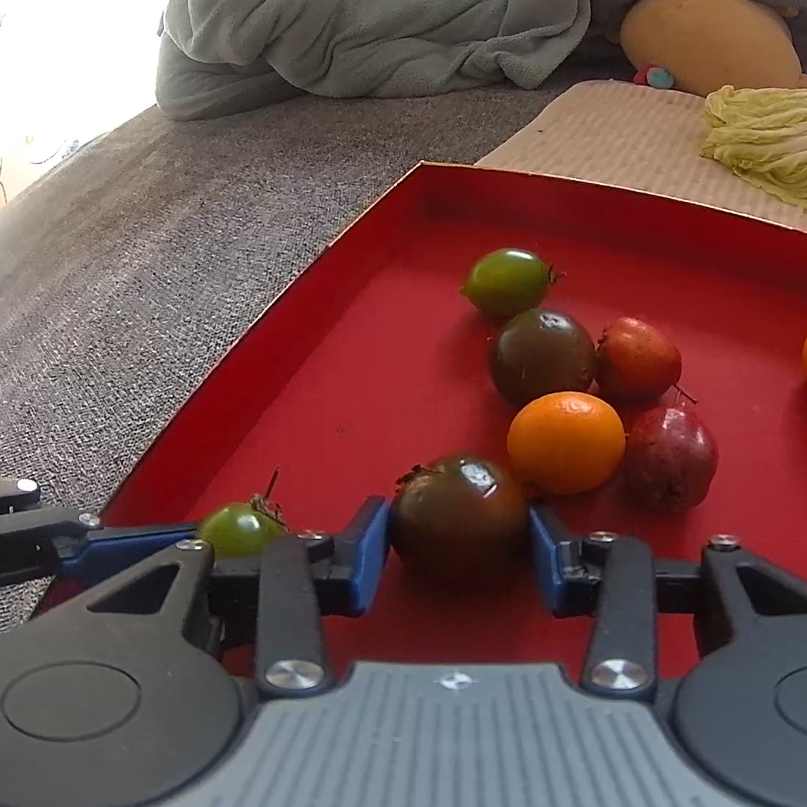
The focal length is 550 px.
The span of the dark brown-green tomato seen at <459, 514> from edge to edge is 3.4 centimeters.
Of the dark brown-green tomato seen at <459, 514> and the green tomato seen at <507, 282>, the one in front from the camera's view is the dark brown-green tomato.
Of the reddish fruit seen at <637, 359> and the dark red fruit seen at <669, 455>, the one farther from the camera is the reddish fruit.
